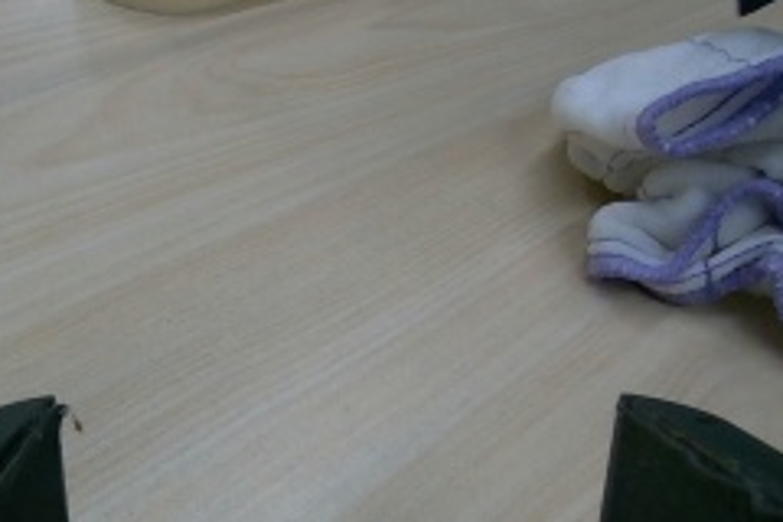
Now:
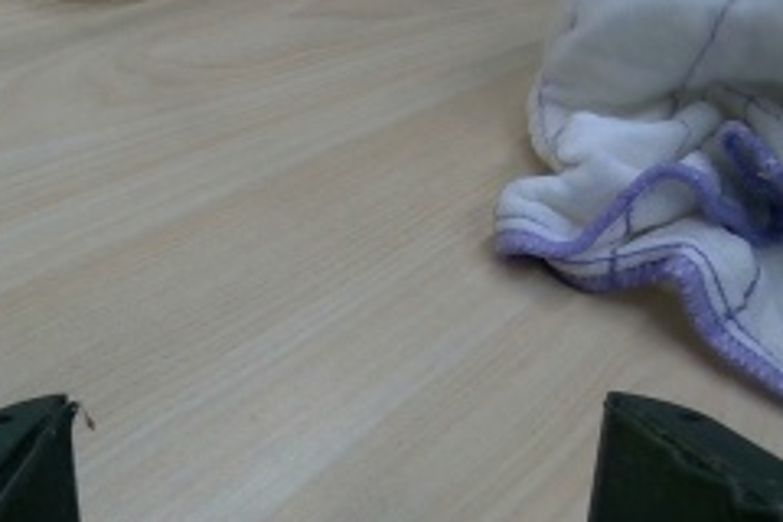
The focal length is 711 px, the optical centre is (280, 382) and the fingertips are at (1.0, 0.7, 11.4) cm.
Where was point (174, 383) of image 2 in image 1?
[265, 378]
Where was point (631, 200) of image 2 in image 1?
[718, 219]
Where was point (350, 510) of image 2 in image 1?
[439, 498]
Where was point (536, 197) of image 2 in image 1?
[630, 221]
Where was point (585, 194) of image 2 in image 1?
[678, 219]
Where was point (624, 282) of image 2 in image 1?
[721, 290]
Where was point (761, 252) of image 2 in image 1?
out of view
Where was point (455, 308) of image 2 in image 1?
[537, 308]
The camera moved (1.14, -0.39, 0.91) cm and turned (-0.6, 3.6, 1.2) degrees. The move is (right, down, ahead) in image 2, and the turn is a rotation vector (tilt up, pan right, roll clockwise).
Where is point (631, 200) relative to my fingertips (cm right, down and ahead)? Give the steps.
Same point in image 1: (718, 219)
Lens distortion: small, but the parallax is too slight for a reliable depth
Depth by eye ≈ 19.5 cm
Right of the camera = (x − centre x) × depth ÷ focal length = (631 − 280) × 19.5 ÷ 711 = 9.6 cm
Down from the camera = (y − centre y) × depth ÷ focal length = (200 − 382) × 19.5 ÷ 711 = -5.0 cm
Offset = (right, down, depth) − fingertips = (9.6, -5.0, 19.5) − (1.0, 0.7, 11.4) = (8.6, -5.7, 8.1) cm
Is that point where the fingertips would close? no
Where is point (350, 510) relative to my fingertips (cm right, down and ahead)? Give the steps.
Same point in image 1: (439, 498)
Lens distortion: small
With the camera's turn undone = (439, 498) rotated by (0.6, -3.6, -1.2) degrees = (395, 486)
Disparity in x = 395 − 350 = 45 px
Pixels from centre = 395 − 280 = 115 px
Depth = (focal length × move right − pixels from centre × move ahead) ÷ disparity = (711 × 1.14 − 115 × 0.91) ÷ 45 = (810.54 − 104.65) ÷ 45 = 705.89 ÷ 45 = 15.7 cm
Right of the camera = (x − centre x) × depth ÷ focal length = (350 − 280) × 15.7 ÷ 711 = 1.5 cm
Down from the camera = (y − centre y) × depth ÷ focal length = (510 − 382) × 15.7 ÷ 711 = 2.8 cm
Offset = (right, down, depth) − fingertips = (1.5, 2.8, 15.7) − (1.0, 0.7, 11.4) = (0.5, 2.1, 4.3) cm
Is that point where the fingertips would close? no
